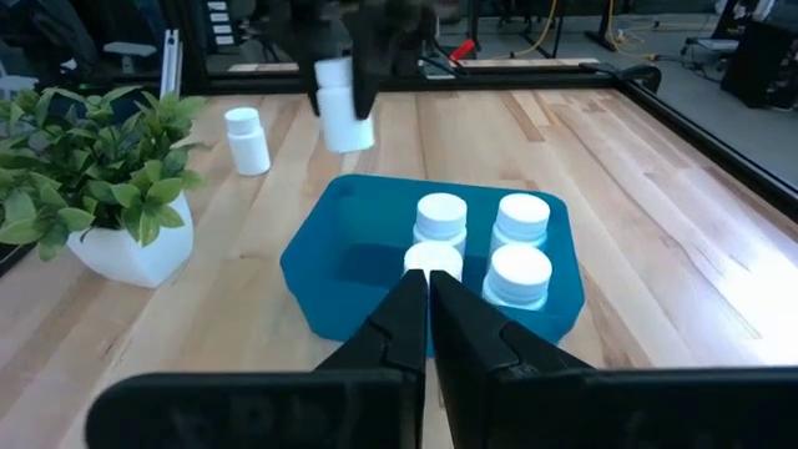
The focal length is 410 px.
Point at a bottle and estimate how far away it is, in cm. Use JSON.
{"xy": [519, 272], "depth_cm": 23.1}
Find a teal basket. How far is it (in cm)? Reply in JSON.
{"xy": [342, 261], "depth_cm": 35.0}
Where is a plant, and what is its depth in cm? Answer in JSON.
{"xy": [95, 173], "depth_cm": 26.9}
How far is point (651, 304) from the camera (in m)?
0.310
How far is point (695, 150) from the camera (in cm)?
51.3
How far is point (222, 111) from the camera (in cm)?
64.1
